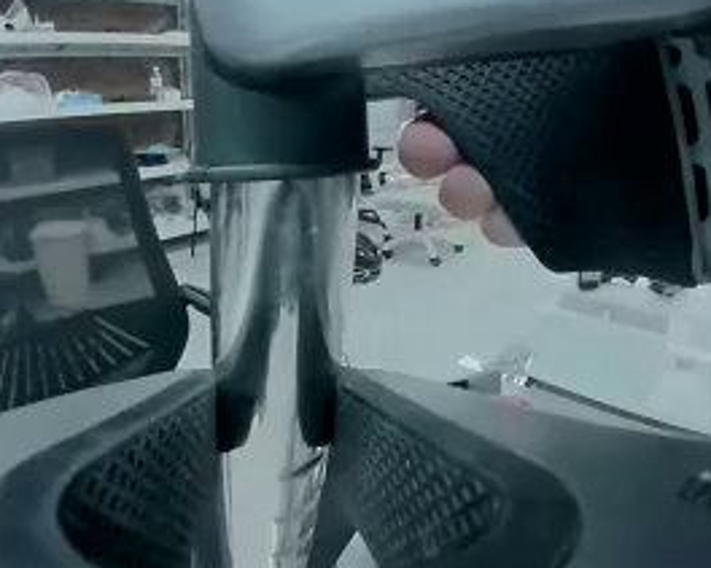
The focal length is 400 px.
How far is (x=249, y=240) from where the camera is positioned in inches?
3.48

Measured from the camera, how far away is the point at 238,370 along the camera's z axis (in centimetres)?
9.9

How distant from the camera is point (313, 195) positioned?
0.09 meters

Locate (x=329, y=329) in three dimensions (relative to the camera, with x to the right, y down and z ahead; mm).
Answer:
(-6, 12, 105)

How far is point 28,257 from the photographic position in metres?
0.51

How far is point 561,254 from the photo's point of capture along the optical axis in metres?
0.10

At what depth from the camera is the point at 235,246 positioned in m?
0.09

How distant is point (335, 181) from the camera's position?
9.0 cm

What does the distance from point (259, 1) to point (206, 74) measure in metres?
0.03

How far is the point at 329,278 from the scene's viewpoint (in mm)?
100

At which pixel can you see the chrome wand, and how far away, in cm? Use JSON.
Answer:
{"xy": [281, 302], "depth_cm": 9.5}

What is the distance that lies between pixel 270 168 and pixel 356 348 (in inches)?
71.66

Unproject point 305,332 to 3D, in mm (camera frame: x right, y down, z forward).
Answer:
(-12, 12, 99)

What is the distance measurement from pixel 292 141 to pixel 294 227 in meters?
0.02
